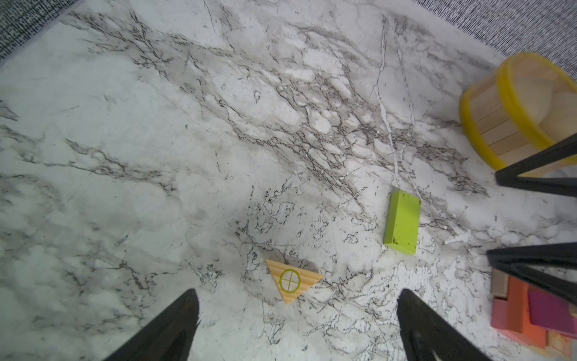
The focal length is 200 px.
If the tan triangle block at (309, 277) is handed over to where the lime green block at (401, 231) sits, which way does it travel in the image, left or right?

Right

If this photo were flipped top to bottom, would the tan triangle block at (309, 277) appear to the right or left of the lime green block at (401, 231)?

Left

